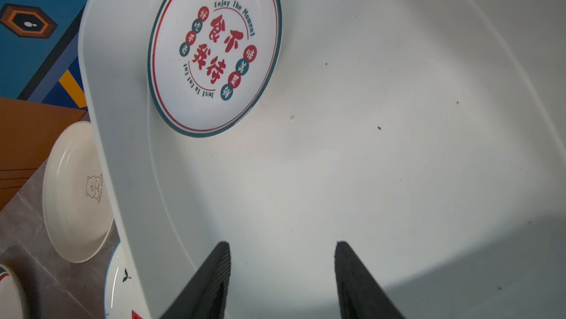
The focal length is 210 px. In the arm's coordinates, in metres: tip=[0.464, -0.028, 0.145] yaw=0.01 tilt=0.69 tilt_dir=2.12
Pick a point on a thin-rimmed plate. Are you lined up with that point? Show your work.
Thin-rimmed plate: at (214, 49)
Where the gripper would land, going straight down: (329, 199)
Error right in the image ≈ -0.119 m
Error up in the image ≈ 0.153 m
Image right, in the arm's axes = (cos(yaw), sin(yaw)) = (cos(0.01), sin(0.01)) = (1.000, 0.010)
Image up, in the arm's axes = (-sin(yaw), cos(yaw)) = (-0.010, 1.000)
Move = error right × image right + error up × image up = -0.119 × (1.000, 0.010) + 0.153 × (-0.010, 1.000) = (-0.121, 0.152) m
New position = tip + move = (0.464, -0.028) + (-0.121, 0.152) = (0.343, 0.124) m
Length of the move = √((-0.121)² + 0.152²) = 0.194 m
Lined up (within 0.02 m)? 0.194 ≥ 0.02, so no
